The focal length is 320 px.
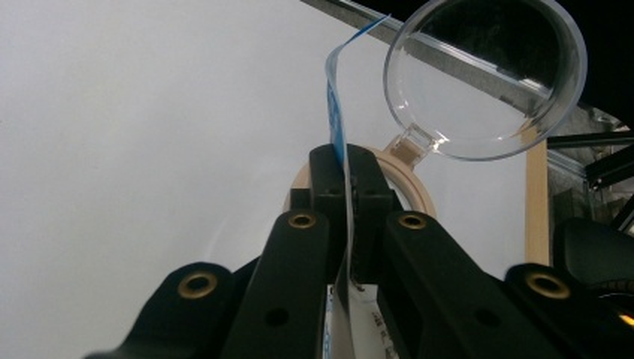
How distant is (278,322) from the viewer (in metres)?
0.05

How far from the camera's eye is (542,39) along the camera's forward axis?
13.0 centimetres

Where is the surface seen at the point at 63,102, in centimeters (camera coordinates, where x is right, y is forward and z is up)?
(-19.0, 24.3, 5.8)

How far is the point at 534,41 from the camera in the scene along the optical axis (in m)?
0.13

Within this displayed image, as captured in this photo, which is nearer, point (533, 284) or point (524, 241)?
point (533, 284)

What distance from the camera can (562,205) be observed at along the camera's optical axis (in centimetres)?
123.0

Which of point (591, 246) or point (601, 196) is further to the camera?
point (601, 196)

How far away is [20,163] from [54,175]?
0.02 metres

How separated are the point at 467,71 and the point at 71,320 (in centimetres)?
25.6

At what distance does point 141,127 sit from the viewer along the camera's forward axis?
0.25 meters

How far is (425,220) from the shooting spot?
0.08 metres

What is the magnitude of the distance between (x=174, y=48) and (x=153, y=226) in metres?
0.17

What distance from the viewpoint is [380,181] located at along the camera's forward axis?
0.10m

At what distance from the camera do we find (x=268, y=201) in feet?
0.82

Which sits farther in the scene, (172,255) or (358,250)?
(172,255)

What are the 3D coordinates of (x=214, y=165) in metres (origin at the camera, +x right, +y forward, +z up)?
(-0.078, 0.252, 0.010)

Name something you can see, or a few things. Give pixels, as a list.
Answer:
- wooden ring (417, 186)
- clear round lid (482, 74)

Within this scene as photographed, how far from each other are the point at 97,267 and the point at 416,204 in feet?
0.65
